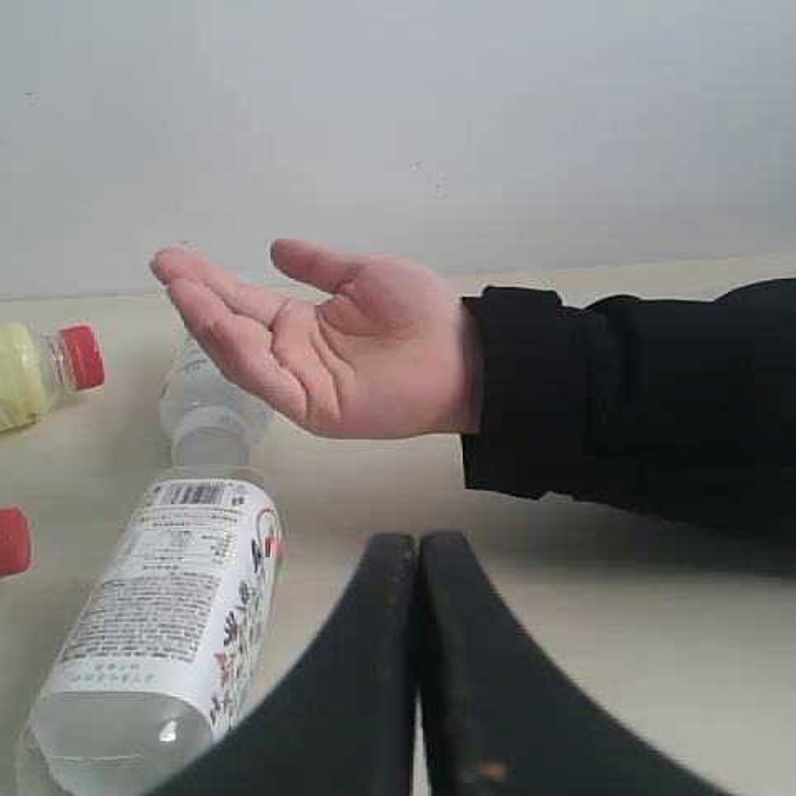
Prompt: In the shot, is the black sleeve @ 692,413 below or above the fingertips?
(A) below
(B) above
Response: B

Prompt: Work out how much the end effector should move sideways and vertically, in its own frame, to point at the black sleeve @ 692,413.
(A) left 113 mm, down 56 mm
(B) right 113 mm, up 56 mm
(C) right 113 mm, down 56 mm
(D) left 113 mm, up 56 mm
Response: C

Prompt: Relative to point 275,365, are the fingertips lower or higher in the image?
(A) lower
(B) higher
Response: A

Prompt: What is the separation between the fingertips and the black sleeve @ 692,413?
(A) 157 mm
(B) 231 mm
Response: B

